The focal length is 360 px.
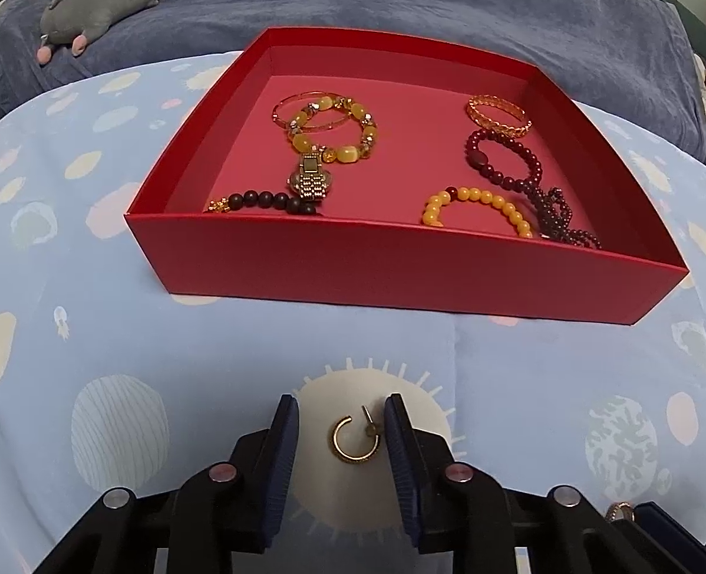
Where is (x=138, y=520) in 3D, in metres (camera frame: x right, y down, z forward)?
(-0.048, 0.051, 0.058)

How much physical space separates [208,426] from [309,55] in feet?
0.964

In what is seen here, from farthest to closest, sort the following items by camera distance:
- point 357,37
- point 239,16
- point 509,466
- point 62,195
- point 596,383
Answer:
point 239,16, point 357,37, point 62,195, point 596,383, point 509,466

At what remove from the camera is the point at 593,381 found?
0.452 feet

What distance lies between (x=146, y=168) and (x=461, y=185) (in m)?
0.201

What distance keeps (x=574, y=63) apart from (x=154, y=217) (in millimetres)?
1012

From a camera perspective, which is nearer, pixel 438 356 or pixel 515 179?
pixel 438 356

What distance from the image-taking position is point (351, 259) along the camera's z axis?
0.410ft

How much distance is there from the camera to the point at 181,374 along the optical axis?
12.7 cm

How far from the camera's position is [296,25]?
629 millimetres

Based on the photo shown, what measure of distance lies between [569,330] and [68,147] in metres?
0.384

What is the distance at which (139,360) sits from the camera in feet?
0.422

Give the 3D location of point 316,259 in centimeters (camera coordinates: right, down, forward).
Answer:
(-1.3, -1.0, 12.6)

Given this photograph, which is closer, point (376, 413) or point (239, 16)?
point (376, 413)

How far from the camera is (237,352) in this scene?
0.135 meters

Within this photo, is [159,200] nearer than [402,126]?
Yes

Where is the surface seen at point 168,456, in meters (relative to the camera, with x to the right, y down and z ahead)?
(-0.067, 0.061, 0.108)

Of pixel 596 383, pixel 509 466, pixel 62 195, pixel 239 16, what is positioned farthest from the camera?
pixel 239 16

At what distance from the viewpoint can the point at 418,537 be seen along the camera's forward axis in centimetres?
6.1

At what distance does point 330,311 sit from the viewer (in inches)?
5.87

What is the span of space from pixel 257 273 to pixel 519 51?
87.5 centimetres

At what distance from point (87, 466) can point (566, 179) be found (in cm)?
32.8

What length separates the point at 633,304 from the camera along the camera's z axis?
13.9 cm
